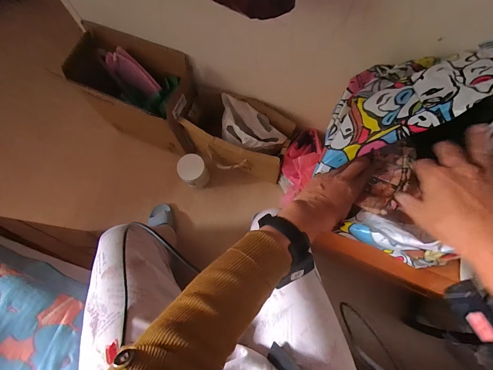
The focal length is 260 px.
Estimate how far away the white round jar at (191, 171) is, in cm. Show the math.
Edge pixels: (193, 153), (193, 187)
Real size ≈ 13.1 cm
Size in pixels = 187 − 153 = 34 px
Distance = focal length × real size ÷ size in pixels = 260 × 13.1 ÷ 34 = 100.2 cm
